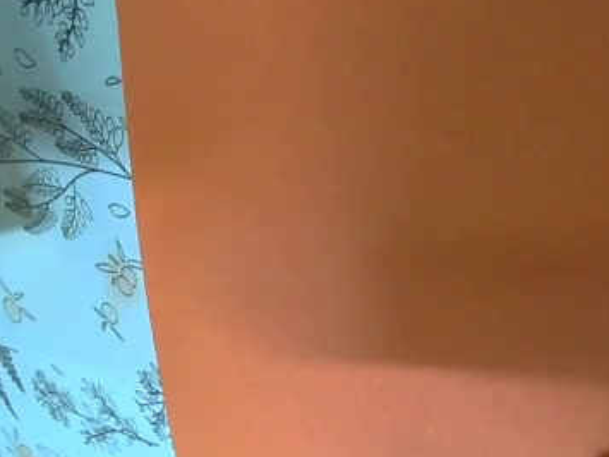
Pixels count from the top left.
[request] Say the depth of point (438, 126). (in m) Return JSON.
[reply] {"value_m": 0.083}
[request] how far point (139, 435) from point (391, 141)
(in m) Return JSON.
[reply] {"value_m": 0.121}
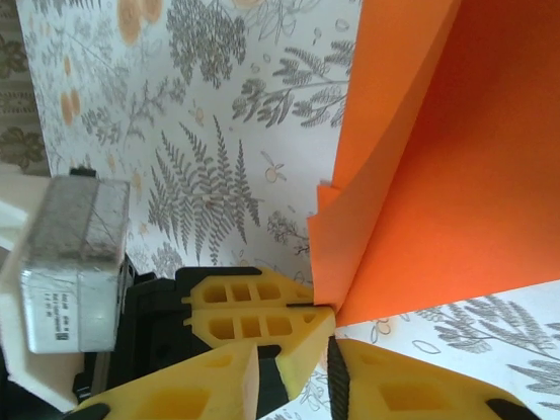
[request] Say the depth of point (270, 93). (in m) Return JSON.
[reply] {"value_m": 0.196}
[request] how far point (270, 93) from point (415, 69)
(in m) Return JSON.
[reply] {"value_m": 0.080}
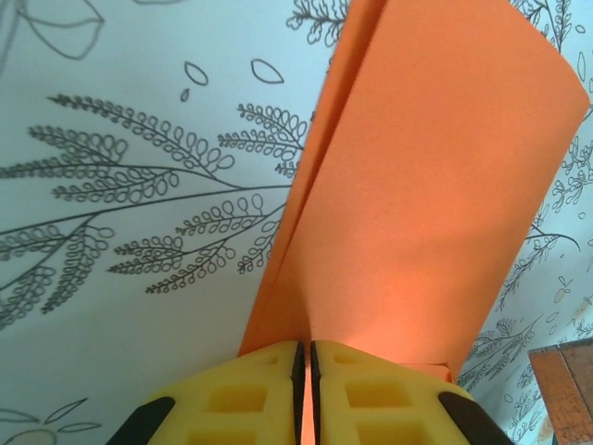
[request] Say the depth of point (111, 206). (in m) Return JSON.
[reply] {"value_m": 0.060}
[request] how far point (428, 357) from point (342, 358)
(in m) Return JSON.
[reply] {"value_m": 0.062}
